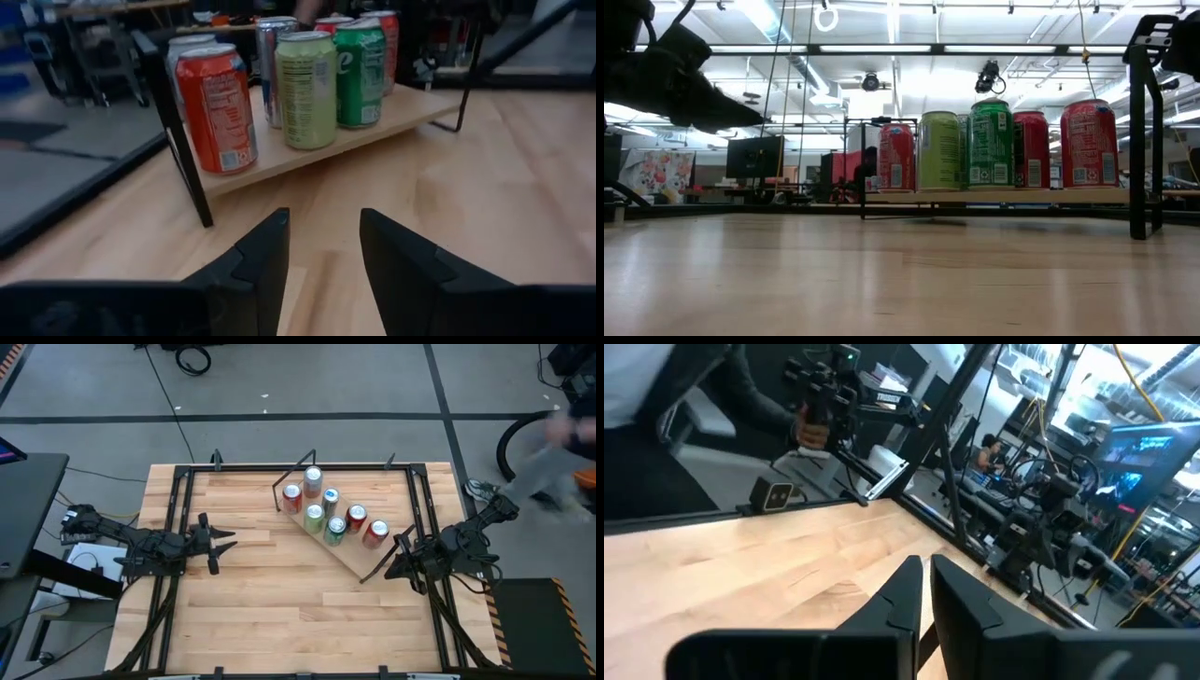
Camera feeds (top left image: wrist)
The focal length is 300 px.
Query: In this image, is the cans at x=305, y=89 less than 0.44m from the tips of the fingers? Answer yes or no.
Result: Yes
